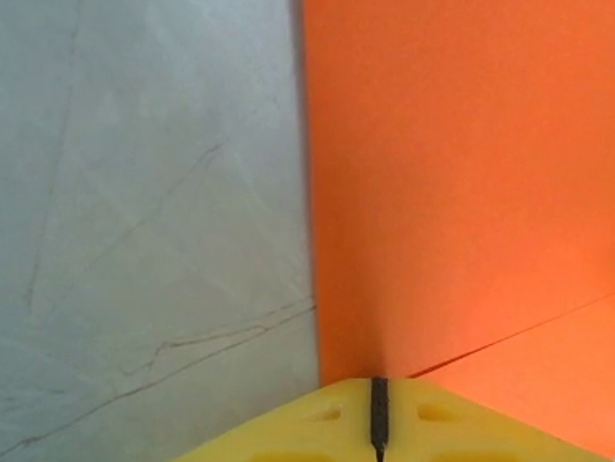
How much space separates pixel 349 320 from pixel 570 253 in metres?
0.040

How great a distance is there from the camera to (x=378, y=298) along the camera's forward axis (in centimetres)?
8.9

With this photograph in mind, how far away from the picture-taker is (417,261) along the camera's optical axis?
0.294ft

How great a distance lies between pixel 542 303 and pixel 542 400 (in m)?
0.020

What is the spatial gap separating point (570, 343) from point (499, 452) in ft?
0.153

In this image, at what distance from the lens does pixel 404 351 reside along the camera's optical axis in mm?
95

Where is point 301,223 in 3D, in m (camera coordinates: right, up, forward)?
(-0.001, 0.001, 0.081)

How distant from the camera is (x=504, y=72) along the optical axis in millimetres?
84

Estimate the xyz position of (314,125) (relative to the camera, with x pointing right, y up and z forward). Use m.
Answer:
(0.001, 0.013, 0.076)

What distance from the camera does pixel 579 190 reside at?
98 millimetres

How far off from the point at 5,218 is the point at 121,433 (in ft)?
0.099

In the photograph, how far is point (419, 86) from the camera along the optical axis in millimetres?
80

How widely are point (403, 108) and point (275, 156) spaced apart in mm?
18

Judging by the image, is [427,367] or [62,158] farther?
[427,367]

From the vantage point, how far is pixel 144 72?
0.067 meters

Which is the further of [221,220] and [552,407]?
[552,407]

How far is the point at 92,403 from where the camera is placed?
0.257ft

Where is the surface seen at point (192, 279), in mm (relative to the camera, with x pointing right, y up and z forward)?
(-13, -5, 78)

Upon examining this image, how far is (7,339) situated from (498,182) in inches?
2.53

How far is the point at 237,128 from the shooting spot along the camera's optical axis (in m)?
0.073
